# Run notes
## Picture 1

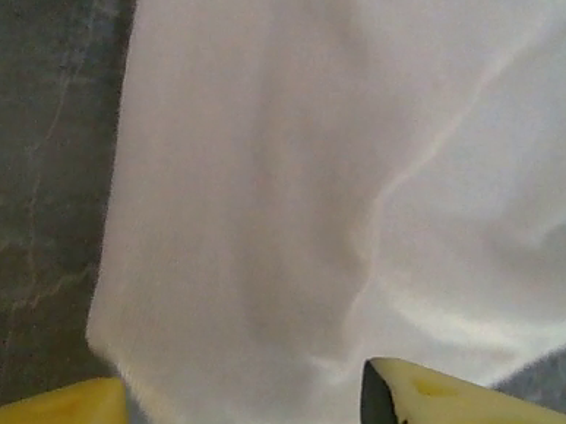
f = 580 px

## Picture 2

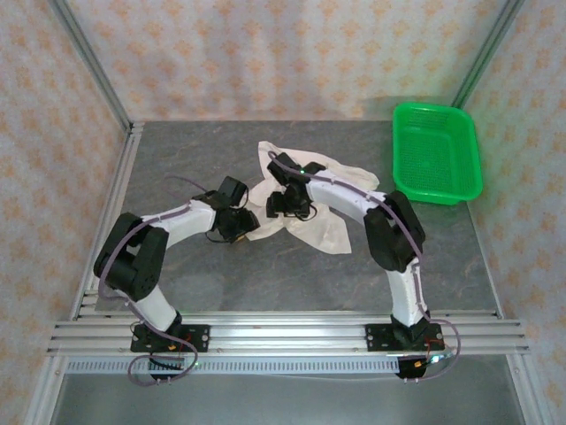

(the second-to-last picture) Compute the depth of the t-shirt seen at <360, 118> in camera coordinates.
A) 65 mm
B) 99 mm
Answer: B)
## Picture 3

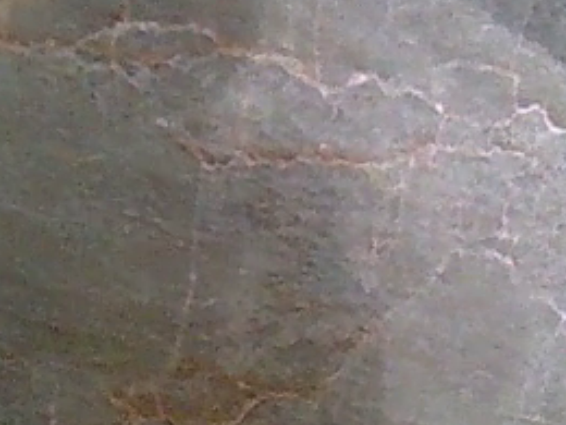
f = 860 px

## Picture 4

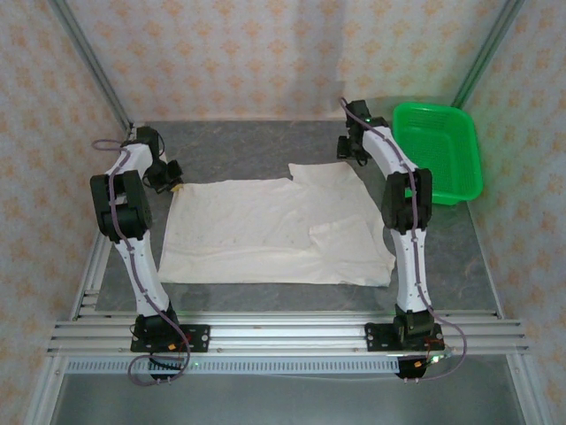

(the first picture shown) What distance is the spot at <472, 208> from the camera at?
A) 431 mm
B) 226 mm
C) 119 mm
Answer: C)
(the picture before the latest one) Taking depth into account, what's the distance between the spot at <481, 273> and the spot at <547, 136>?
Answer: 16 mm.
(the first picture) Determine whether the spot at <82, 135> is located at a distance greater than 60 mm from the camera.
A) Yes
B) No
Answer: A)
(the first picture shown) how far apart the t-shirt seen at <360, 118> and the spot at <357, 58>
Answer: 10 mm.
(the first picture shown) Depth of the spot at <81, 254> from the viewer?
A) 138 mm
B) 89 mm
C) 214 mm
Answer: B)
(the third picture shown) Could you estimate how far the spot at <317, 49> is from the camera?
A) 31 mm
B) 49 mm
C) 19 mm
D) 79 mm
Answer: D)
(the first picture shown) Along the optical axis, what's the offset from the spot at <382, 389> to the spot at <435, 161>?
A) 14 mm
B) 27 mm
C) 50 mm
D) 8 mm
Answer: B)
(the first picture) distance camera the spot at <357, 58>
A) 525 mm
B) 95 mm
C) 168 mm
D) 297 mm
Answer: B)
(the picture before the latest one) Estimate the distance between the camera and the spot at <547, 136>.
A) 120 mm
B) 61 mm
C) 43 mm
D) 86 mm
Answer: D)
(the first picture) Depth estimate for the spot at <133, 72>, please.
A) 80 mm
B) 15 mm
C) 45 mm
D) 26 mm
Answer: A)
